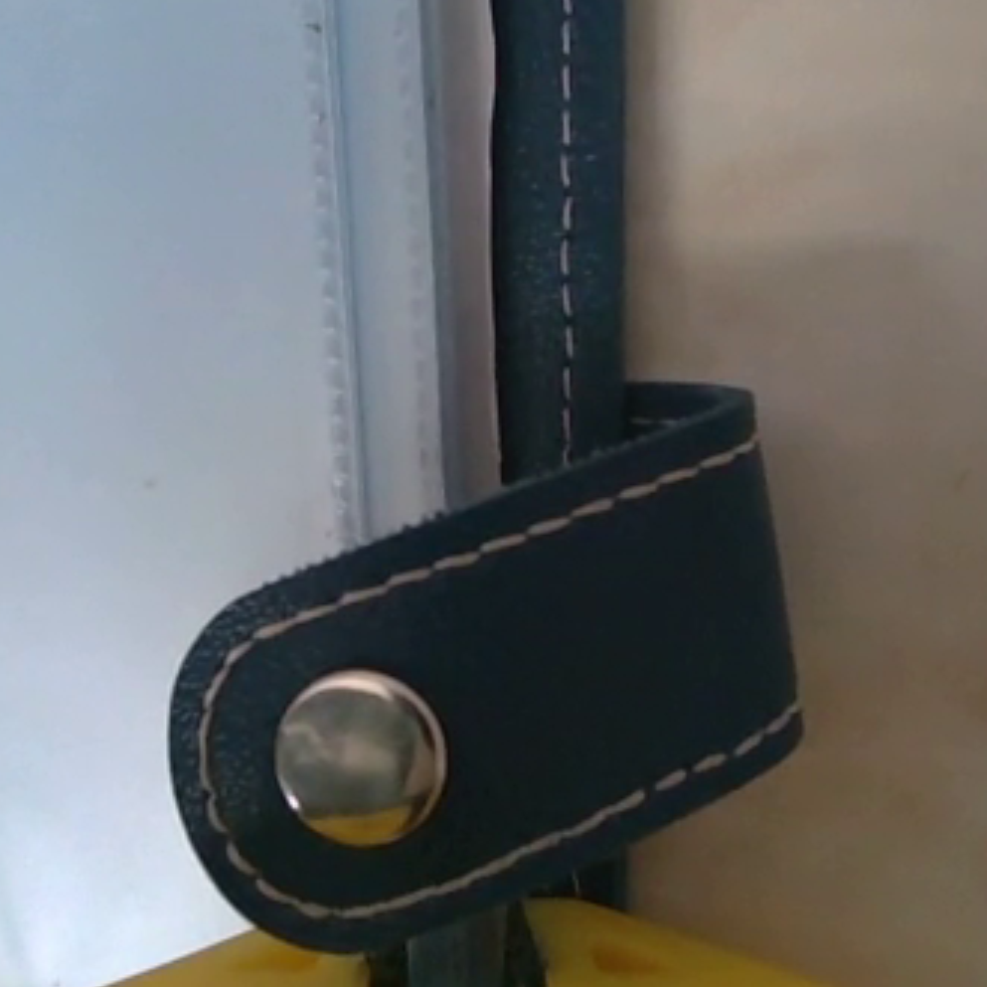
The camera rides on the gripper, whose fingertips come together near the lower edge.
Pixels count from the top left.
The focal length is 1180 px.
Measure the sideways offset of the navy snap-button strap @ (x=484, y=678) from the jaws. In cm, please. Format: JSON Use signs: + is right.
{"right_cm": 0.1}
